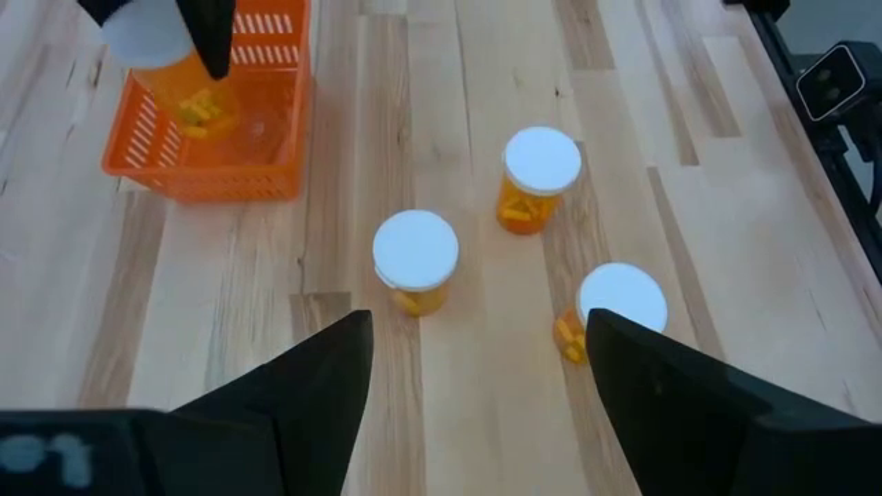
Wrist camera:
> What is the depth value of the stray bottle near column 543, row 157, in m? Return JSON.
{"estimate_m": 0.260}
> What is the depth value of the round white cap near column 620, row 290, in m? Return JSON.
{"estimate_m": 0.228}
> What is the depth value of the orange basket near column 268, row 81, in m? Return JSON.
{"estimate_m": 0.360}
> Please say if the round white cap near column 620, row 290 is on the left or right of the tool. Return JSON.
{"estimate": "right"}
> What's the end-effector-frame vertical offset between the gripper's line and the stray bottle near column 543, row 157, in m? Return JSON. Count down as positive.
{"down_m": -0.018}
